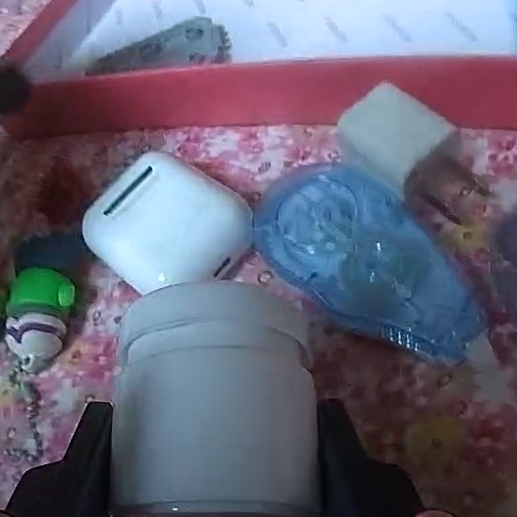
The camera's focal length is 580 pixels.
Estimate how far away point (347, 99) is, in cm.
18.0
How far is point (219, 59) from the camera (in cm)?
23.6
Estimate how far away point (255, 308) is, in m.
0.106
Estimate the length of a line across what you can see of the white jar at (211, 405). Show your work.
Actual size ≈ 3.7 cm
Edge pixels: (115, 405), (315, 405)
Size in the image = 315 − 115 = 200 px
